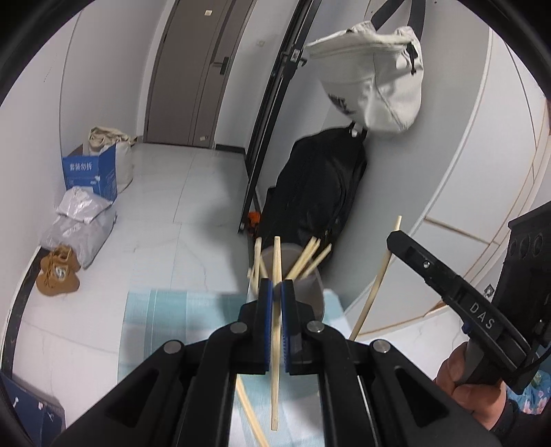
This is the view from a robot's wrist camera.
> Would you say the spot at (331, 118) lies more than 1000 mm from where the camera is?
no
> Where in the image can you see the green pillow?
I can't spot any green pillow.
> From the camera's point of view, is the light blue striped cloth near (179, 316) or the spot at (174, 271) farther away?
the spot at (174, 271)
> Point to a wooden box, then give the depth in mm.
I don't see any wooden box in this image.
> Point to the grey cup, then give the depth in mm.
(308, 287), 304 mm
> Is a white bag visible?
yes
